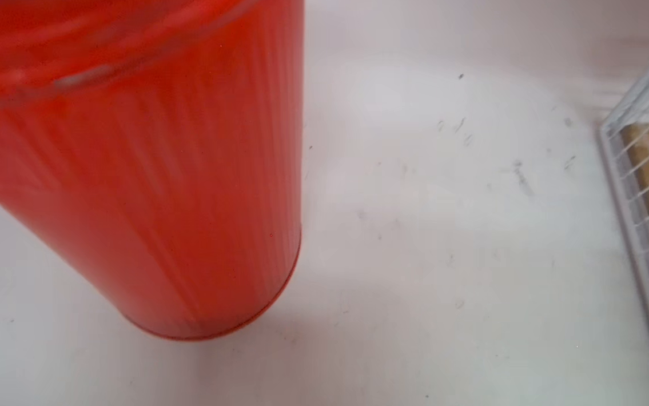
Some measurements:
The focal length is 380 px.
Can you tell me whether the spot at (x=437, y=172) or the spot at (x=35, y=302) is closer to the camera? the spot at (x=35, y=302)
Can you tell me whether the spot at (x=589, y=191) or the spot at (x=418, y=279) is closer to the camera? the spot at (x=418, y=279)
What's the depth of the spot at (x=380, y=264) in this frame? 19.3 centimeters
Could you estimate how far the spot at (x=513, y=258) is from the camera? 19.9 centimeters
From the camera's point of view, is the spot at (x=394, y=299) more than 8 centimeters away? yep
